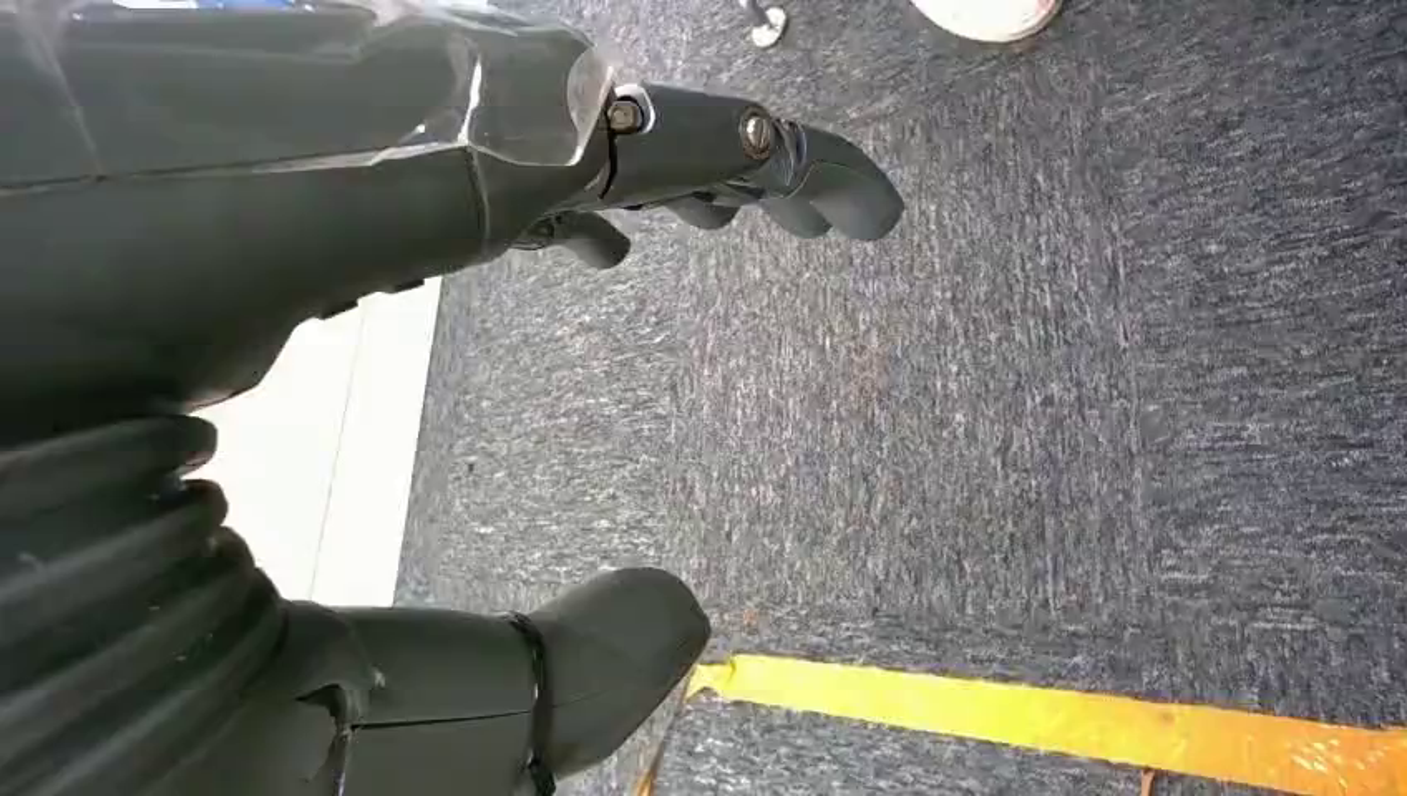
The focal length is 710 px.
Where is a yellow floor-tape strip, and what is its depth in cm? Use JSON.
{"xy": [1296, 755], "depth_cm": 43.0}
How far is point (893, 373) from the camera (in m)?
0.660
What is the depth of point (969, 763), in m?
0.549
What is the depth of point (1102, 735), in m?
0.496
